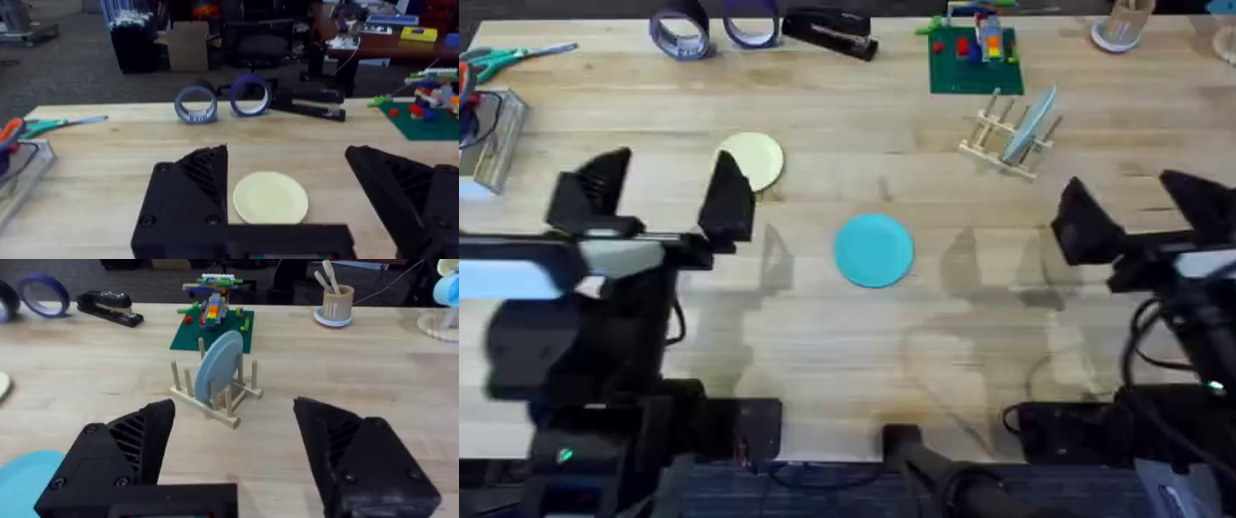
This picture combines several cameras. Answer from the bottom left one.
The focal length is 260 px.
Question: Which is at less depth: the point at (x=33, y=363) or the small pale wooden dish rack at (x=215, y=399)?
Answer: The small pale wooden dish rack at (x=215, y=399).

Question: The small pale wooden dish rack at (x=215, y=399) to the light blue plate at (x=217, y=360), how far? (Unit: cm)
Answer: Around 6.4 cm.

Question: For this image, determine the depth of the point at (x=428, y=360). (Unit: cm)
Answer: Around 48.2 cm.

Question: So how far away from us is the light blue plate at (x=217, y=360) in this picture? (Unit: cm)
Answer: Around 34.2 cm.

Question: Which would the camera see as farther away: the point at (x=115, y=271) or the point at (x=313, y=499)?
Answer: The point at (x=115, y=271).

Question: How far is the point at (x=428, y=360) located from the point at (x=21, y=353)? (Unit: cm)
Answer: Around 78.9 cm.

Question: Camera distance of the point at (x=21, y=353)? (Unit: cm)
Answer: Around 52.9 cm.

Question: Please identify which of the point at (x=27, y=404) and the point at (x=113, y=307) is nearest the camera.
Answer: The point at (x=27, y=404).

